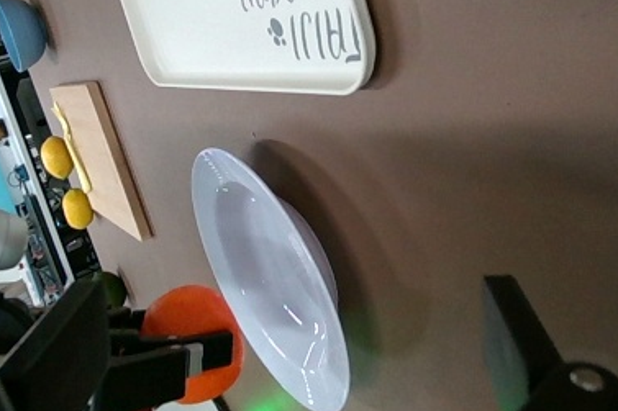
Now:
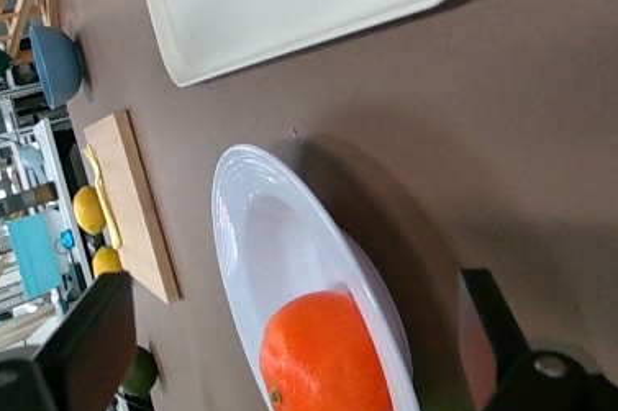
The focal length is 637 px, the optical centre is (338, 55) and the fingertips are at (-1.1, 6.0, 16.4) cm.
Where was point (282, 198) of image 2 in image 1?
[246, 186]
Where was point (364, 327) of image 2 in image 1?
[305, 273]
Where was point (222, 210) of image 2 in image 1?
[199, 189]
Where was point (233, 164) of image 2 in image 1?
[209, 160]
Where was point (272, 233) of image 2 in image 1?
[238, 207]
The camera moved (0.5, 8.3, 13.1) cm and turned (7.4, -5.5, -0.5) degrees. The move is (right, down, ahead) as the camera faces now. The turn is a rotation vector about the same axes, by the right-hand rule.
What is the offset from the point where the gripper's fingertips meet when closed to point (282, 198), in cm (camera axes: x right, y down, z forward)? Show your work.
Same point in image 1: (246, 186)
Lens distortion: small
Without the rotation = (246, 186) rotated by (-7.4, 5.5, 0.5) degrees = (304, 272)
Shift in y = 272 − 198 = 74 px
Pixels from centre = 272 − 55 = 217 px
Depth = (focal length × move down − pixels from centre × move ahead) / shift = (637 × 8.3 − 217 × 13.1) / 74 = (5287.1 − 2842.7) / 74 = 2444.4 / 74 = 33.0 cm
Right of the camera = (x − centre x) × depth / focal length = (282 − 338) × 33.0 / 637 = -2.9 cm
Down from the camera = (y − centre y) × depth / focal length = (198 − 55) × 33.0 / 637 = 7.4 cm
From the fingertips = (right, down, depth) − fingertips = (-2.9, 7.4, 33.0) − (-1.1, 6.0, 16.4) = (-1.8, 1.4, 16.6) cm
Between the fingers? no
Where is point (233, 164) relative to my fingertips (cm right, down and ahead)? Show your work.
Same point in image 1: (209, 160)
Lens distortion: small
Without the rotation = (209, 160) rotated by (-7.4, 5.5, 0.5) degrees = (268, 244)
Shift in y = 244 − 164 = 80 px
Pixels from centre = 244 − 55 = 189 px
Depth = (focal length × move down − pixels from centre × move ahead) / shift = (637 × 8.3 − 189 × 13.1) / 80 = (5287.1 − 2475.9) / 80 = 2811.2 / 80 = 35.1 cm
Right of the camera = (x − centre x) × depth / focal length = (233 − 338) × 35.1 / 637 = -5.8 cm
Down from the camera = (y − centre y) × depth / focal length = (164 − 55) × 35.1 / 637 = 6.0 cm
From the fingertips = (right, down, depth) − fingertips = (-5.8, 6.0, 35.1) − (-1.1, 6.0, 16.4) = (-4.7, 0.0, 18.7) cm
Between the fingers? no
